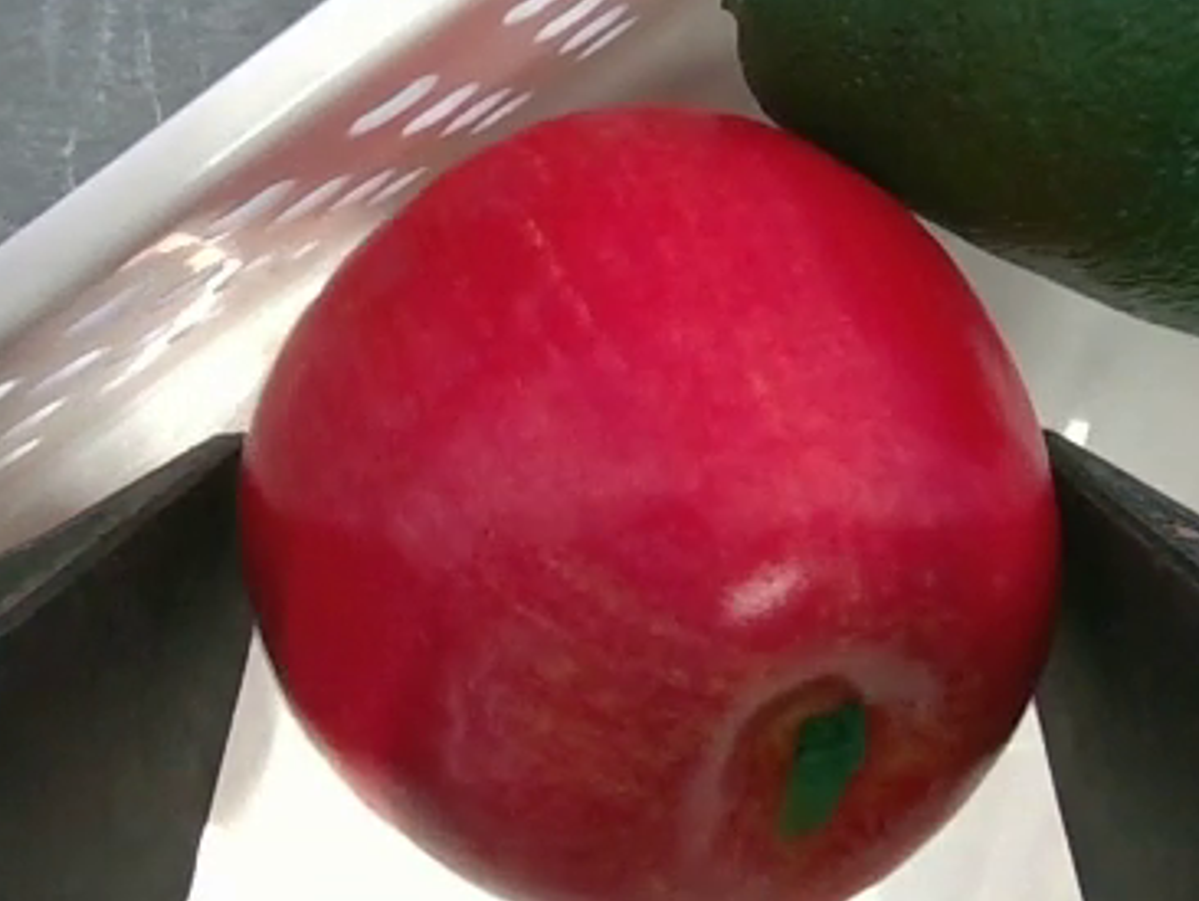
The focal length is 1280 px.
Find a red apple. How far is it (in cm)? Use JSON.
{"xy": [653, 519], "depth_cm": 9.5}
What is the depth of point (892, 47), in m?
0.122
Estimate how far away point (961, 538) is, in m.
0.102
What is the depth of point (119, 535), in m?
0.110
